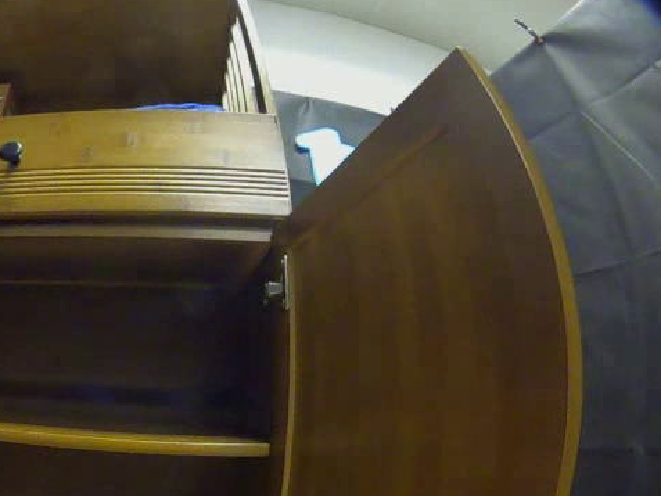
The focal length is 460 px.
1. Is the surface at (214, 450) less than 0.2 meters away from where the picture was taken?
Nope.
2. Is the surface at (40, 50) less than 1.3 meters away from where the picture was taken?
Yep.
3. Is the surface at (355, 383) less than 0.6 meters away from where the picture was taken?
Yep.
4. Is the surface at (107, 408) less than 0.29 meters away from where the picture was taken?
Nope.
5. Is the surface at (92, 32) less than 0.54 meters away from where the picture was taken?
Nope.
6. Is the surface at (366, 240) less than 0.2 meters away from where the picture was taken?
Nope.
